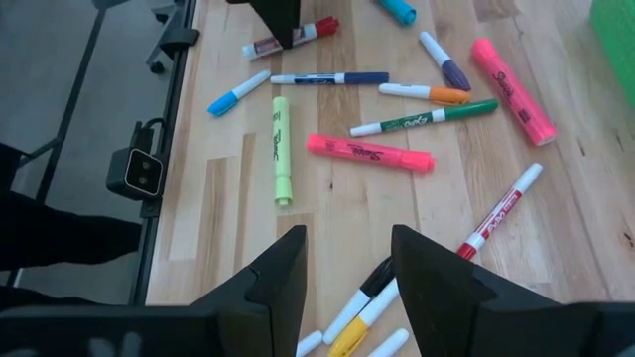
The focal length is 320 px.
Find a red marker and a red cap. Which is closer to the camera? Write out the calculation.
Red marker: at (327, 145), depth ≈ 31.5 cm
Red cap: at (327, 25), depth ≈ 38.0 cm
Compare the depths: 31.5 < 38.0
Closer: red marker
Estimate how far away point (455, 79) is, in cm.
30.9
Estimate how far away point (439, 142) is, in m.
0.302
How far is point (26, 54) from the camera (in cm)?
210.5
